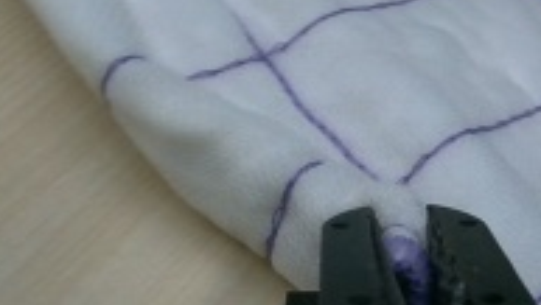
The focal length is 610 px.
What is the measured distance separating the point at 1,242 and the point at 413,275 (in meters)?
0.08

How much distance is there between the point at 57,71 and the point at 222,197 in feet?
0.18

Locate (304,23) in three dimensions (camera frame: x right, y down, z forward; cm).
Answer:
(0.9, -3.4, 16.5)

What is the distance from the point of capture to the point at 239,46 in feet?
0.49

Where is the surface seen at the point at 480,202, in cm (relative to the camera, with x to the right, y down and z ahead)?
(4.5, 1.1, 12.4)

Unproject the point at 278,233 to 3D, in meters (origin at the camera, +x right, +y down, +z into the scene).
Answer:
(0.002, 0.014, 0.107)

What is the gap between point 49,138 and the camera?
5.44 inches

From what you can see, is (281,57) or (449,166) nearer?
(449,166)

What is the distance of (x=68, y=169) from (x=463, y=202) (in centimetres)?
8.3

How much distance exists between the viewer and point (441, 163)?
5.12 inches

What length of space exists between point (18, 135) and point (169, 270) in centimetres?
4.6

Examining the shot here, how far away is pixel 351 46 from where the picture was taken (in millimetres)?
161

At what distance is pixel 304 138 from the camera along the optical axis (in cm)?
12.6

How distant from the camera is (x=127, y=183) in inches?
5.09

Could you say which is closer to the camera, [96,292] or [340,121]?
[96,292]

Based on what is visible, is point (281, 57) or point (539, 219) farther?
point (281, 57)

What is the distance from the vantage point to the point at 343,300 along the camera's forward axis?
0.252ft

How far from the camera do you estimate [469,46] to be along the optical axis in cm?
17.1

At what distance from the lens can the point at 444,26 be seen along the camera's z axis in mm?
175

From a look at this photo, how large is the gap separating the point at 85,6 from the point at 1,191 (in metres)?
0.04
